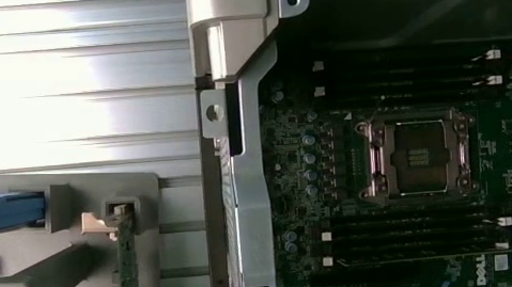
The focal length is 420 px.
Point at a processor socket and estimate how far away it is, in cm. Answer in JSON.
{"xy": [419, 150], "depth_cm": 34.6}
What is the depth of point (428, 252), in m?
0.339
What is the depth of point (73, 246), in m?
0.346
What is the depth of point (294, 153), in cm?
34.5
